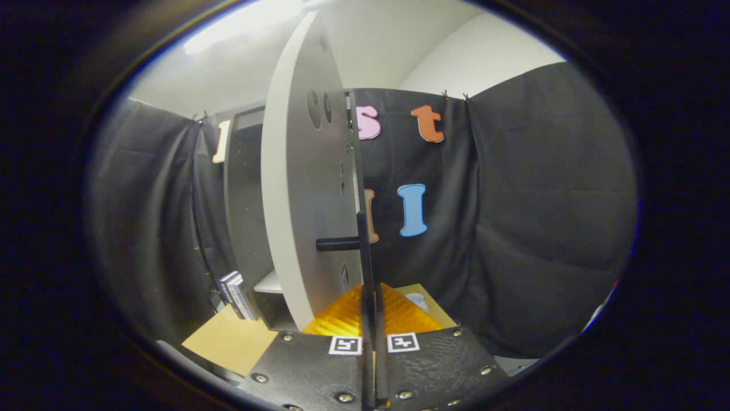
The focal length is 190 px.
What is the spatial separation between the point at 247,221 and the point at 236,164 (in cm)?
9.8

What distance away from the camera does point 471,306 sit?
0.475m

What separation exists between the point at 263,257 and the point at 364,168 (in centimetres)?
29.9

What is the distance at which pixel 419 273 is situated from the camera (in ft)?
1.546

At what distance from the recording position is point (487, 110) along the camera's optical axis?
1.227ft

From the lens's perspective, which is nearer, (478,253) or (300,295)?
(300,295)

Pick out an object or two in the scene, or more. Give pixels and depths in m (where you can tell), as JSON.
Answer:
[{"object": "pale shelf", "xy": [270, 284], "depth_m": 0.229}, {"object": "dark bar handle", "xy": [363, 251]}]

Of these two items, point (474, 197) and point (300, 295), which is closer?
point (300, 295)

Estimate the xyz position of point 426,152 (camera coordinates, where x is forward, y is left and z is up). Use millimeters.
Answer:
(434, -141, 176)

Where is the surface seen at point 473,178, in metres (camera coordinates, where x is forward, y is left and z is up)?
(0.459, -0.286, 0.111)

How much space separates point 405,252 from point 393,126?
0.363 meters

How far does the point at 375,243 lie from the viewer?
445mm

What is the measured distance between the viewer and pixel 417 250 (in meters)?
0.461

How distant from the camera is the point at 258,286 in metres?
0.220

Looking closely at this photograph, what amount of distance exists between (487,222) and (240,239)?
55.2 centimetres

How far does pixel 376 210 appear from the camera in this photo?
43.6cm

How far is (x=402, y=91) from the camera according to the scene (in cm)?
40.4
